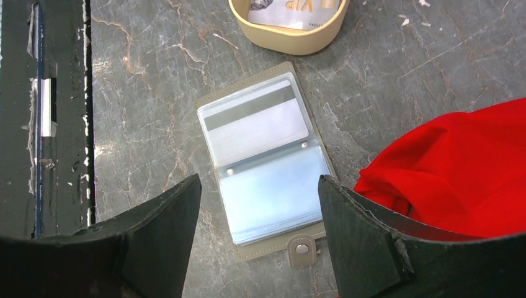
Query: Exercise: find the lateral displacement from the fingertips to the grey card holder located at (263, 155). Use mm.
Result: right 4 millimeters
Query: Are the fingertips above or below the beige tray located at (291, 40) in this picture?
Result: below
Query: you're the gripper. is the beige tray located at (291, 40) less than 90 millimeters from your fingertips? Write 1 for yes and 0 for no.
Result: 0
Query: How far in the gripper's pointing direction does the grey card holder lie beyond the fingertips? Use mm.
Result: 66 millimeters
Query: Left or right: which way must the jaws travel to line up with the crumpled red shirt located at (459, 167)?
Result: right
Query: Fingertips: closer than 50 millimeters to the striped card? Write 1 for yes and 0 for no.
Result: 0
